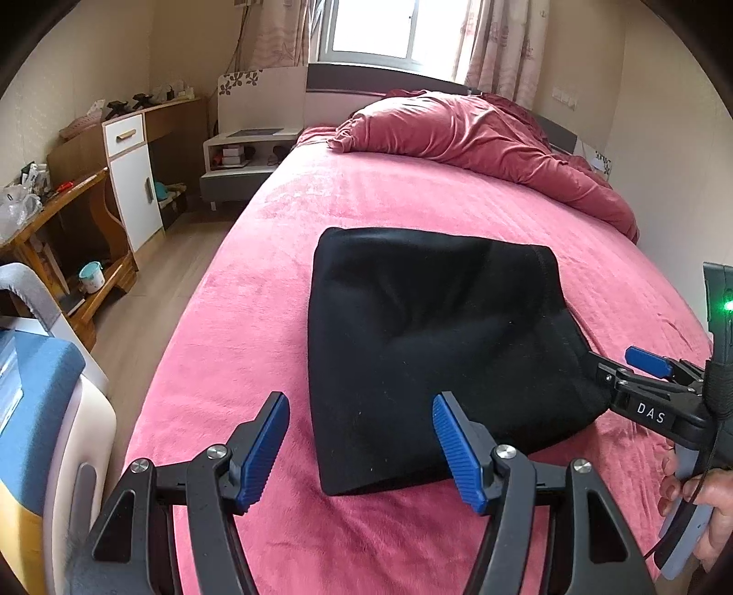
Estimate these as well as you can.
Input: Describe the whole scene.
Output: A bedroom has a large bed with a pink cover, a bunched-up red duvet near the headboard and a black cloth item laid on top. A window with patterned curtains is behind the bed, and a cluttered desk and wooden shelf stand on the left. Black gripper jaws with blue pads reach in from the bottom, and a hand holds another gripper on the right.
Input: Along the viewing direction, how far away is the white cabinet seen at (133, 183) (mm)?
Output: 821
Input: Need to know if the pink bed seen at (412, 192) is further from the camera than the bedside shelf seen at (243, 160). (yes/no)
Output: no
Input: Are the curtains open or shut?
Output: Open
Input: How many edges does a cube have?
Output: Twelve edges
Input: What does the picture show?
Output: A black piece of fabric lies on a pink bed, with gripper jaws in the foreground.
Input: Estimate how far from the lens the black pants seen at (435, 343) is. Report lengths in mm.
Output: 202
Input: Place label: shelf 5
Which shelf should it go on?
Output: Shelf 5
